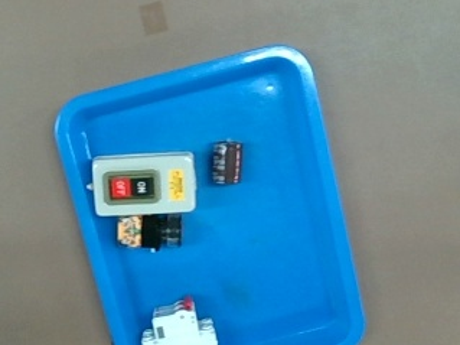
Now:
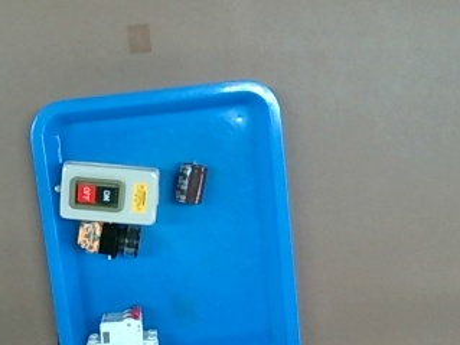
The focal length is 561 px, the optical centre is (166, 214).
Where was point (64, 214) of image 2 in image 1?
[100, 212]
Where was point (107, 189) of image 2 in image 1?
[141, 181]
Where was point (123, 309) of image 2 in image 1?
[174, 301]
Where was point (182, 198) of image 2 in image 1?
[220, 179]
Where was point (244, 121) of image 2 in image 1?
[275, 90]
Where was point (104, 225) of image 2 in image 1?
[143, 218]
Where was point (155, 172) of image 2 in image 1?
[188, 156]
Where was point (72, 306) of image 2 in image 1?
[122, 305]
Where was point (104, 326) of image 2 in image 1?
[157, 321]
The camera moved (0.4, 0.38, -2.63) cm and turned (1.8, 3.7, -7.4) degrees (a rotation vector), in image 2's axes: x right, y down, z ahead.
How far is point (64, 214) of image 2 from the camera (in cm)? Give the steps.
Match in image 1: (100, 212)
Lens distortion: small
With the camera's turn undone = (100, 212) rotated by (-1.8, -3.7, 7.4) degrees = (63, 219)
Parallax in y = 219 - 214 = 5 px, too small to triangulate
Estimated depth ~ 56.4 cm
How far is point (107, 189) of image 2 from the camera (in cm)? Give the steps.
Match in image 1: (141, 181)
Lens distortion: small
With the camera's turn undone = (141, 181) rotated by (-1.8, -3.7, 7.4) degrees = (108, 193)
Parallax in y = 193 - 189 = 4 px, too small to triangulate
Estimated depth ~ 56.4 cm
